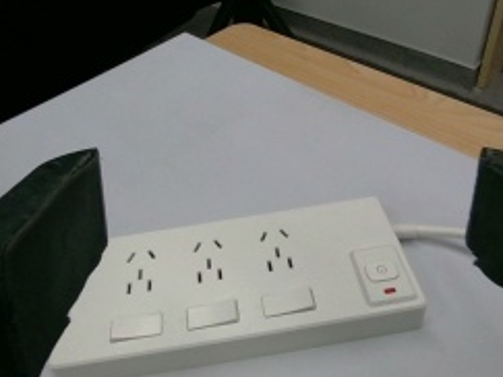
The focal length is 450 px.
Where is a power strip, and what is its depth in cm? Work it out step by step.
Location: (292, 280)
Opposite edges: (219, 222), (242, 357)
Size in pixels = sqrt((242 - 219)**2 + (357 - 222)**2) = 137 px
True size ~ 8.6 cm
Depth = focal length * true size / size in pixels = 450 * 8.6 / 137 = 28.2 cm
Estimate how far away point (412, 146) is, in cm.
38.5
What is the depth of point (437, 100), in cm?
46.1
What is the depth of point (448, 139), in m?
0.41
